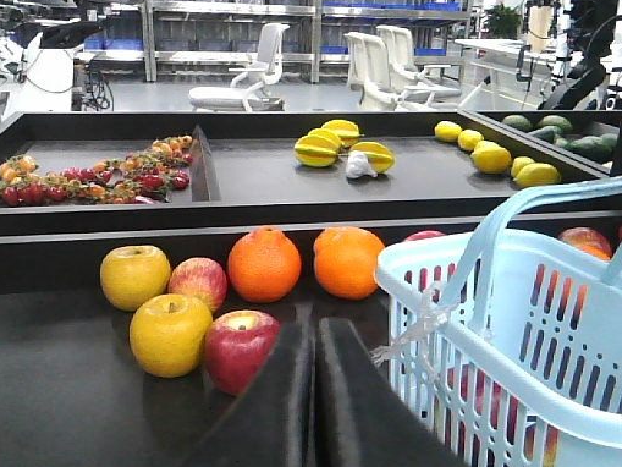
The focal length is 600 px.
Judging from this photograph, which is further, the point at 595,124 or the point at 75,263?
the point at 595,124

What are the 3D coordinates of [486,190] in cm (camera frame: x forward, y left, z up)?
(123.7, -36.1, 8.9)

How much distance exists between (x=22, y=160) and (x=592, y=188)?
1.081 meters

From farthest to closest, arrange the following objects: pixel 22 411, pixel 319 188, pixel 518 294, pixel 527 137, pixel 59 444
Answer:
pixel 527 137 > pixel 319 188 > pixel 518 294 > pixel 22 411 > pixel 59 444

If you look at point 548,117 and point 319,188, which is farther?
point 548,117

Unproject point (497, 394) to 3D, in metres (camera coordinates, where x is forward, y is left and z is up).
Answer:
(0.434, -0.132, -0.114)

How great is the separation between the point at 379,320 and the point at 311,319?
0.272ft

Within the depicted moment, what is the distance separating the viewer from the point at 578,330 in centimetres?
56.1

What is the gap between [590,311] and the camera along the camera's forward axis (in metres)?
0.548

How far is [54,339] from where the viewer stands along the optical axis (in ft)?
2.226

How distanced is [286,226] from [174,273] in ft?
0.574

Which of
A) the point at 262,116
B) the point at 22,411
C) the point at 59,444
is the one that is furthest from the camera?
the point at 262,116

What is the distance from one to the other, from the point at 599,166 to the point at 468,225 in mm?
459

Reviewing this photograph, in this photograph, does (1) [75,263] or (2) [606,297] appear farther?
(1) [75,263]

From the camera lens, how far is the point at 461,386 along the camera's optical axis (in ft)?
1.487

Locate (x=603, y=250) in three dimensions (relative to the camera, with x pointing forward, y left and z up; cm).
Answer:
(83.2, -40.0, -2.2)

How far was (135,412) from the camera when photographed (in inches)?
22.41

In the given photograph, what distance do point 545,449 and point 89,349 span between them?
46.7cm

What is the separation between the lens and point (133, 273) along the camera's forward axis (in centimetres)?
71.0

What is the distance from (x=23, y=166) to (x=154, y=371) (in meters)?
0.745

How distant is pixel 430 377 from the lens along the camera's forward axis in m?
0.486

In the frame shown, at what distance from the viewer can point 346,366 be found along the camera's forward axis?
0.316 feet

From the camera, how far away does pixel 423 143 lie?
1.605m
